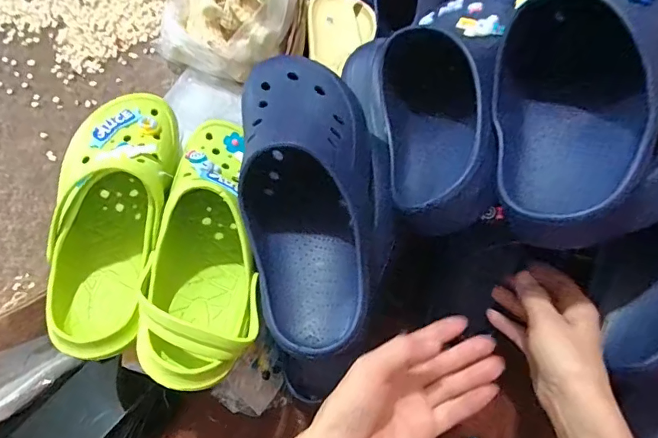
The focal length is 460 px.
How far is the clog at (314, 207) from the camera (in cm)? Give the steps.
Endpoints: (304, 56), (304, 356)
Real span: about 25.1 cm
Apparent span = 356 - 56 = 300 px
Depth = focal length * real span / apparent span = 460 * 25.1 / 300 = 38.5 cm
